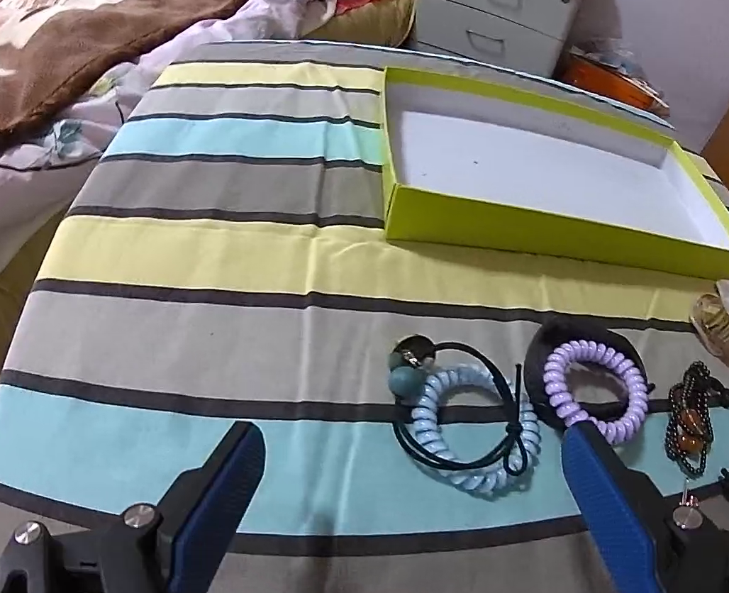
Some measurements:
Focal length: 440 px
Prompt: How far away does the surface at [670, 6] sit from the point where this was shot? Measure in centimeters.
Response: 89.6 cm

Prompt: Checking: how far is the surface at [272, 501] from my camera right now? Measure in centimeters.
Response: 14.0 cm

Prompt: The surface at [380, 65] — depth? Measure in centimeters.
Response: 35.5 cm

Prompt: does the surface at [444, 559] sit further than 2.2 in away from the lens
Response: Yep

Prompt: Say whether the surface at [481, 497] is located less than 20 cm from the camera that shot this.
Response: Yep

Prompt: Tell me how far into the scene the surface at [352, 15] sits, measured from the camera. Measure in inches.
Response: 31.8 in

